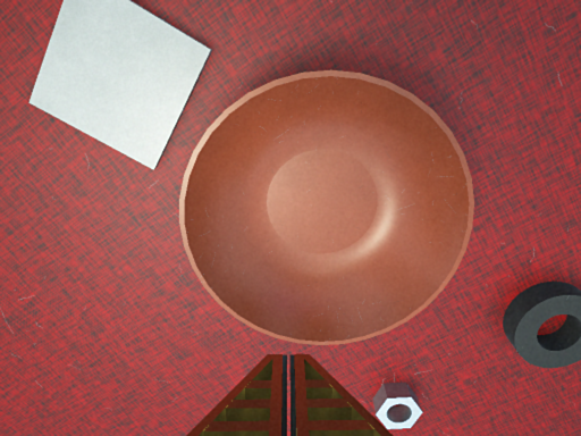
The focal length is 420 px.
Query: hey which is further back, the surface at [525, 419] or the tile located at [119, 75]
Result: the surface at [525, 419]
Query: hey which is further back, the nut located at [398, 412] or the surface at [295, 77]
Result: the nut located at [398, 412]
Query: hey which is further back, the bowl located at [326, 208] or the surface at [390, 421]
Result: the surface at [390, 421]
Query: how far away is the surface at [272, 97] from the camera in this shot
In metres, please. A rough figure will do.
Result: approximately 0.23m
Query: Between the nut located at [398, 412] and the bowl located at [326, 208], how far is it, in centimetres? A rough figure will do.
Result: approximately 19cm
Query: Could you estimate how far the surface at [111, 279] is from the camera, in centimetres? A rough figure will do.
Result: approximately 32cm
